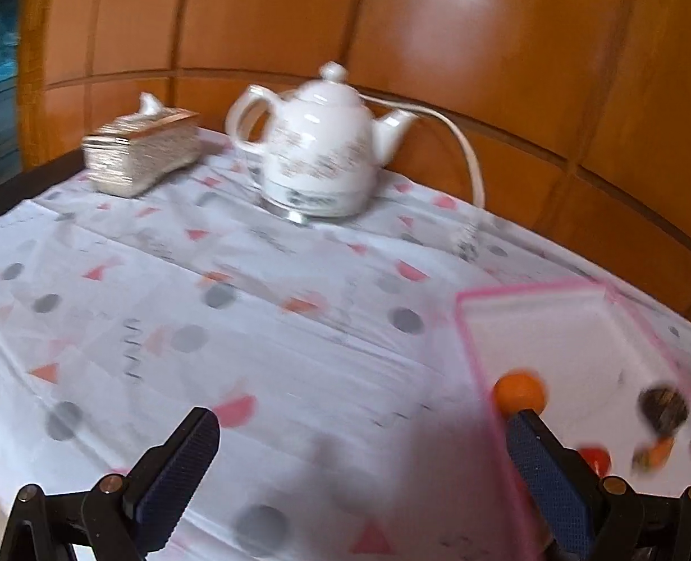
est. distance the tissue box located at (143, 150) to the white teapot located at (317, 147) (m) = 0.257
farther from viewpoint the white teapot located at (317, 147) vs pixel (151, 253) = white teapot located at (317, 147)
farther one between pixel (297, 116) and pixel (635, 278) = pixel (635, 278)
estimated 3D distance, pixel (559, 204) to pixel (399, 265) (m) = 0.317
